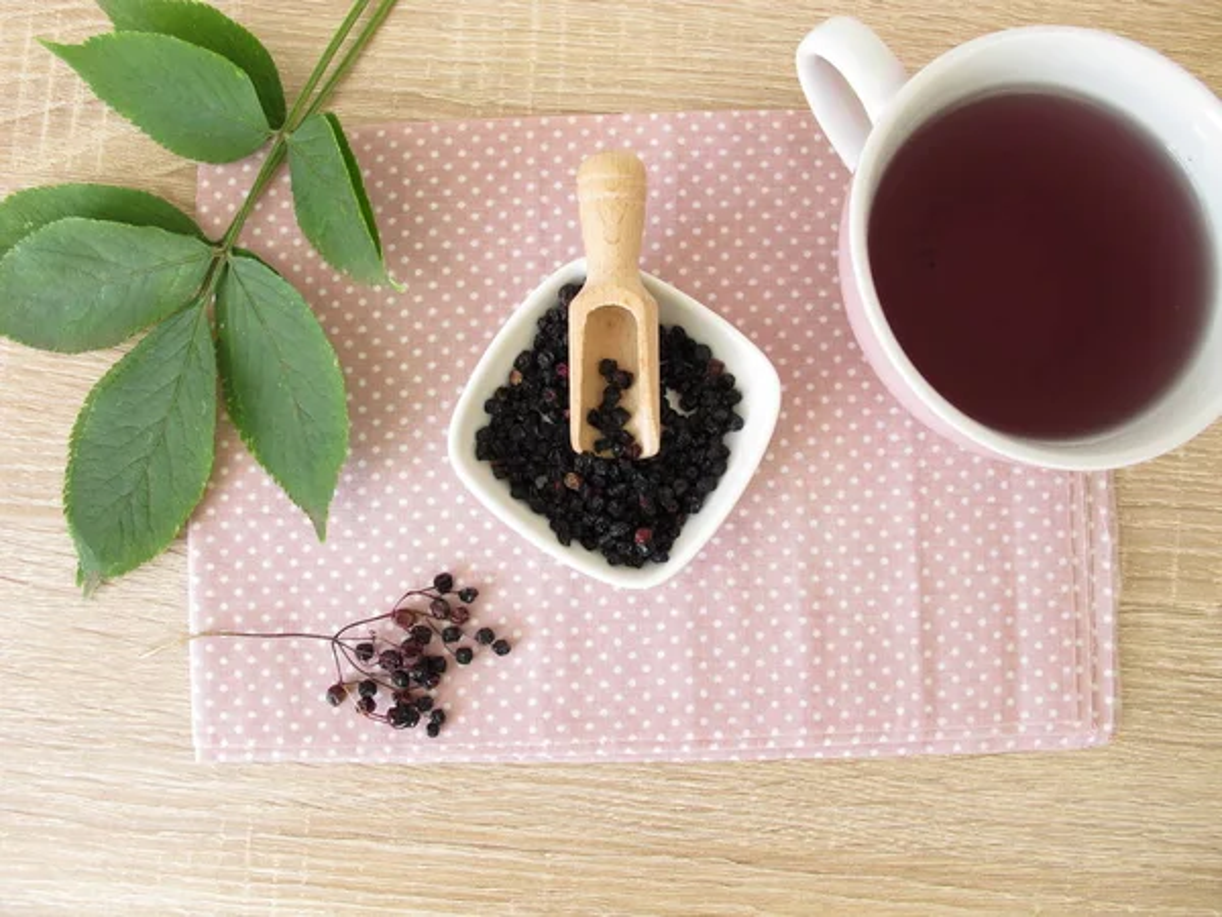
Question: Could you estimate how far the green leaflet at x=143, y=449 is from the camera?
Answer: 40.9 cm

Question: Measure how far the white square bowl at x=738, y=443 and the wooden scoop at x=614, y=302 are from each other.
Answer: 4.8 cm

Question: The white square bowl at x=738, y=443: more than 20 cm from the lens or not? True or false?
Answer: true

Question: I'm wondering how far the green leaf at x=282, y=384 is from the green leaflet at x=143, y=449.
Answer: 3.7 cm

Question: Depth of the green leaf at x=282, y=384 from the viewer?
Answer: 40.6 cm

